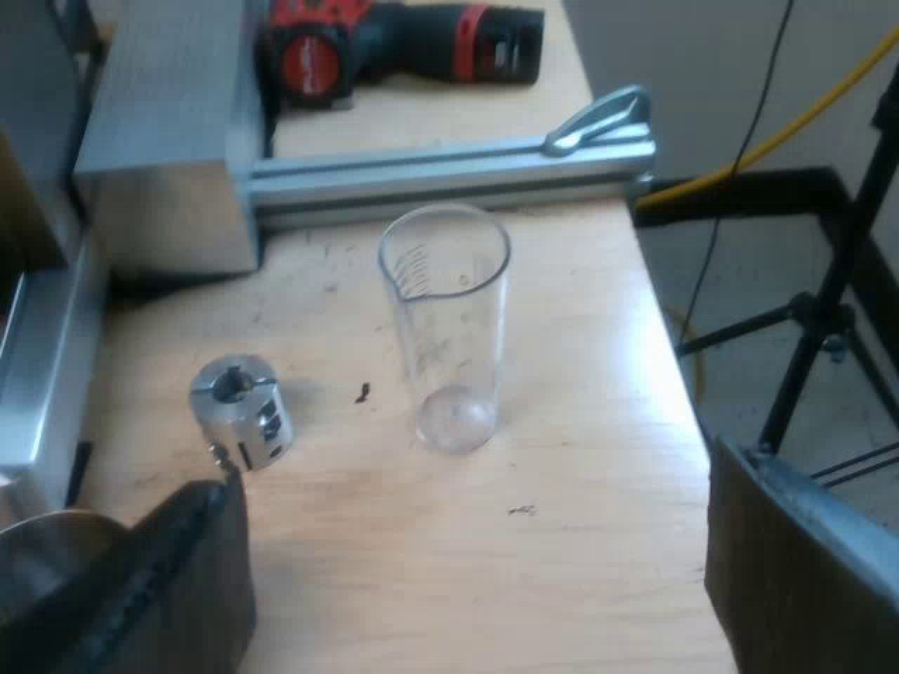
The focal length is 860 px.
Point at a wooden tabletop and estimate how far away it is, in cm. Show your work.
Pixel: (562, 562)
Edges: (83, 492), (699, 434)
Size in the image = sqrt((699 - 83)^2 + (492 - 434)^2) = 619 px
Actual size ≈ 30.0 cm
Distance = focal length * actual size / size in the image = 860 * 30.0 / 619 = 41.7 cm
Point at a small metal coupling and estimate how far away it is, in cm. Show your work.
Pixel: (242, 410)
Edges: (222, 357), (259, 468)
Size in the image = sqrt((259 - 222)^2 + (468 - 357)^2) = 117 px
Actual size ≈ 5.7 cm
Distance = focal length * actual size / size in the image = 860 * 5.7 / 117 = 41.9 cm
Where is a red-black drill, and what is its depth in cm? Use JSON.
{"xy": [401, 40], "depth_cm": 61.9}
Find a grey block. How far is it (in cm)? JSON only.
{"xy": [169, 134], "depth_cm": 46.1}
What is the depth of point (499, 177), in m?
0.521
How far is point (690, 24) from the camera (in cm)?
131.0
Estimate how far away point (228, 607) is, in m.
0.100
